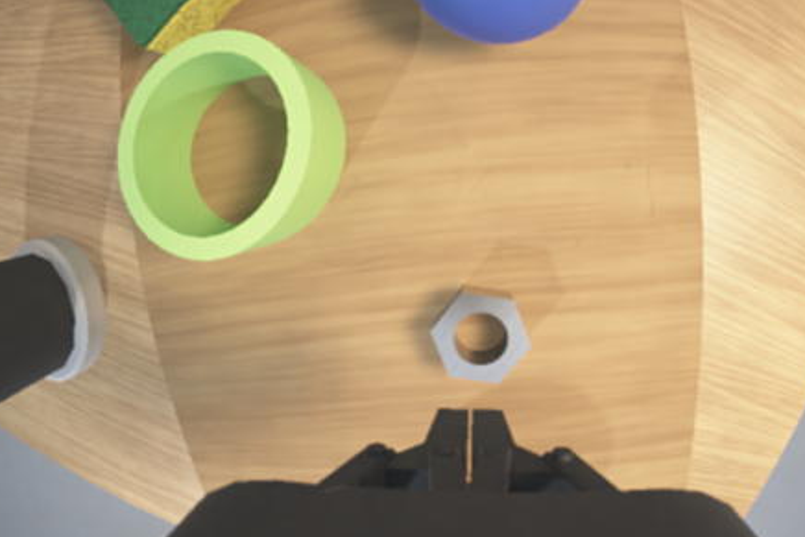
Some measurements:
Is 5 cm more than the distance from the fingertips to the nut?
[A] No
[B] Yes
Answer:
[A]
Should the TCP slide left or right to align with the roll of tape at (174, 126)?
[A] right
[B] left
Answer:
[B]
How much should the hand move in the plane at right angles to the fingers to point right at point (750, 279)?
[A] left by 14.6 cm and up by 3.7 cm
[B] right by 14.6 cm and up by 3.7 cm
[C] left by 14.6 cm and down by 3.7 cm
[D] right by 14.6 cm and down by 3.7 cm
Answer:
[B]
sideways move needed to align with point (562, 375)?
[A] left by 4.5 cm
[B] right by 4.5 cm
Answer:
[B]
